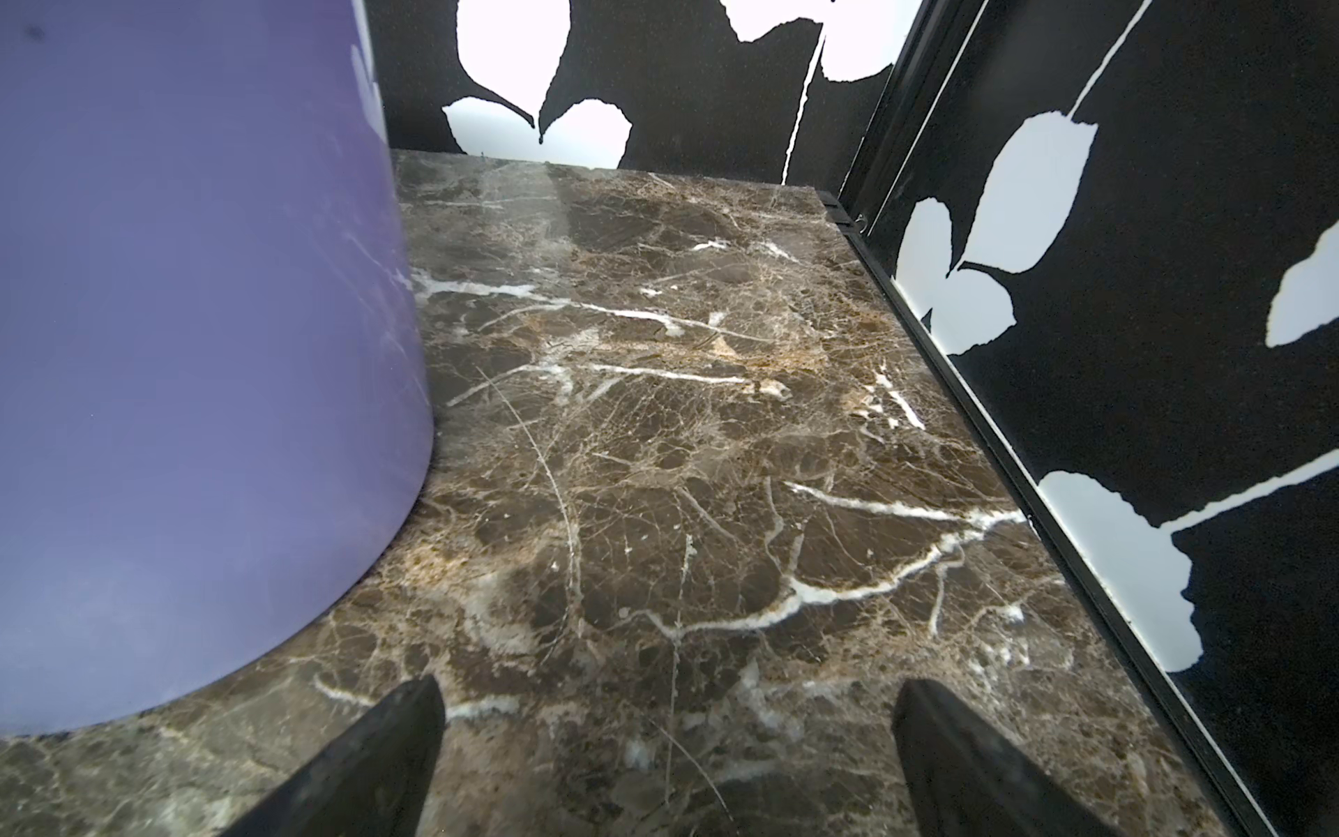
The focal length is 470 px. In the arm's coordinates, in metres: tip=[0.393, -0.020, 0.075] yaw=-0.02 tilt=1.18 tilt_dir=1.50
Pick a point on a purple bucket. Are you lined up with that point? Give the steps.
Purple bucket: at (216, 416)
Where the gripper would land if lowered vertically: (638, 756)
Error right in the image ≈ -0.095 m
Error up in the image ≈ 0.038 m
Image right, in the arm's axes = (cos(yaw), sin(yaw)) = (cos(-0.02), sin(-0.02)) = (1.000, -0.020)
Image up, in the arm's axes = (-sin(yaw), cos(yaw)) = (0.020, 1.000)
Move = error right × image right + error up × image up = -0.095 × (1.000, -0.020) + 0.038 × (0.020, 1.000) = (-0.094, 0.040) m
New position = tip + move = (0.393, -0.020) + (-0.094, 0.040) = (0.299, 0.020) m
Distance to move = √((-0.094)² + 0.040²) = 0.102 m
Lined up (within 0.02 m)? 0.102 ≥ 0.02, so no
